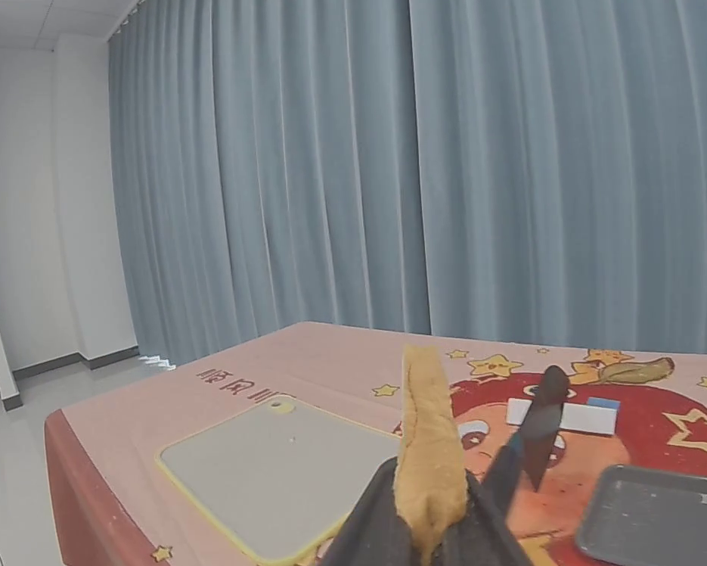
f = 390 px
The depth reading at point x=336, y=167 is 147.6 centimeters.
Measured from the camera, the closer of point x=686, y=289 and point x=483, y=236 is point x=686, y=289.
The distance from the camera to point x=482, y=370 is 55.2 centimeters.
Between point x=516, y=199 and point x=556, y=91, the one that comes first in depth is point x=556, y=91.
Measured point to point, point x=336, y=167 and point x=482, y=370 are 111.5 centimeters apart.
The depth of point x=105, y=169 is 315.9 centimeters.
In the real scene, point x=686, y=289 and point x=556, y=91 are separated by 64.1 centimeters, point to point.
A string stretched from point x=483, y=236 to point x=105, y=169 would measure 338.4 centimeters.
